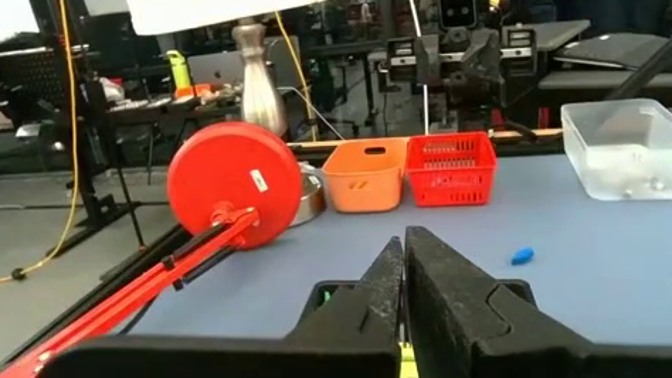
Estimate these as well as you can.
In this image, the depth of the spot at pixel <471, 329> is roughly 6.2 cm.
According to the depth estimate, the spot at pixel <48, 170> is 384.0 cm from the camera.
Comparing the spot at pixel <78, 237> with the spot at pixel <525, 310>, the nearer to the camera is the spot at pixel <525, 310>.
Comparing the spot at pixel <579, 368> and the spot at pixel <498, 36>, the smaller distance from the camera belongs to the spot at pixel <579, 368>.
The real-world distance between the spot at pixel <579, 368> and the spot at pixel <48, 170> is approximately 449.1 cm.
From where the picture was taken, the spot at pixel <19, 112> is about 218.9 cm away.
